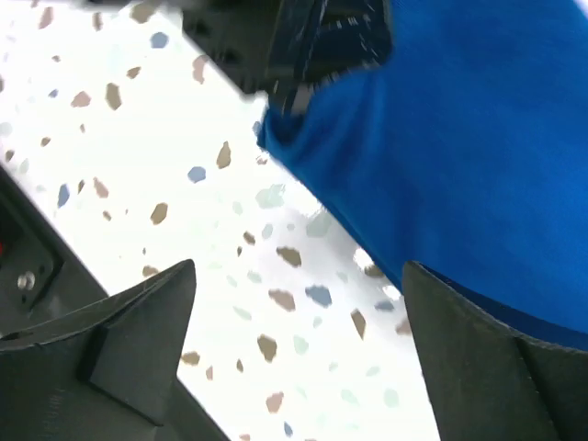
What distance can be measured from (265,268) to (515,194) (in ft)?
0.51

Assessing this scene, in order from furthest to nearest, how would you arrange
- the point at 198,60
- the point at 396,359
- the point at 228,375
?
1. the point at 228,375
2. the point at 198,60
3. the point at 396,359

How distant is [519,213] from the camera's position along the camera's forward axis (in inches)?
7.27

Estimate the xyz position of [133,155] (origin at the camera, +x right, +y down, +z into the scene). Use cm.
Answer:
(-12.8, -5.4, 27.5)

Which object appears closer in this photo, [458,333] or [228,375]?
[458,333]

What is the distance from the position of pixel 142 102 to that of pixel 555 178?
10.60 inches

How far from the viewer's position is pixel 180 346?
0.427 feet

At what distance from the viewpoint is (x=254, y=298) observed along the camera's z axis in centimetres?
25.3

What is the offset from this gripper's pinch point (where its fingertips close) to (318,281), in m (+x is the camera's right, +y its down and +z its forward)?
(0.012, 0.018, 0.086)

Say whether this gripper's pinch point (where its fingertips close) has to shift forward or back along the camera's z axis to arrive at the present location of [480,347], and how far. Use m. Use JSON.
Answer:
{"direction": "back", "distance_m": 0.065}

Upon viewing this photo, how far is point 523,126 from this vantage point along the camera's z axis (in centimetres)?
18.0

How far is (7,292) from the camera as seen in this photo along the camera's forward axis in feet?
1.09

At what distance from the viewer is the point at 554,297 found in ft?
0.60

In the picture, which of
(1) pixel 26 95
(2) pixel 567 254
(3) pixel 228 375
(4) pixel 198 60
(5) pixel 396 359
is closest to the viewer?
(2) pixel 567 254

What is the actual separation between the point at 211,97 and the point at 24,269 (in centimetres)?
23.6

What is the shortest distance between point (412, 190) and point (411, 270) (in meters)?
0.08

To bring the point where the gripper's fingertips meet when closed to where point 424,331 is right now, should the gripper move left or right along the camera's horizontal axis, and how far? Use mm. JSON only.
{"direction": "right", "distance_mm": 44}

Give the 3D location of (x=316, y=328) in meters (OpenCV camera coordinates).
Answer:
(0.010, 0.068, 0.240)

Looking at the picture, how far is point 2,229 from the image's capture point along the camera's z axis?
32.1 cm

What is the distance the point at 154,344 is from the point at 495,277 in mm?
171

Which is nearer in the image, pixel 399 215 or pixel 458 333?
pixel 458 333

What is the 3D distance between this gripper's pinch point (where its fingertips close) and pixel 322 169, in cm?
7.8

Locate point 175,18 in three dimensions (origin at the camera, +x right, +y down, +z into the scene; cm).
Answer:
(-8.9, -14.5, 25.1)

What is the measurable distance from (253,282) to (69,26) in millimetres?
251

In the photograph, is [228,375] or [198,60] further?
[228,375]

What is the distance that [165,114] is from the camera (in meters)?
0.26

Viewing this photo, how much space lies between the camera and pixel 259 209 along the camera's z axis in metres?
0.24
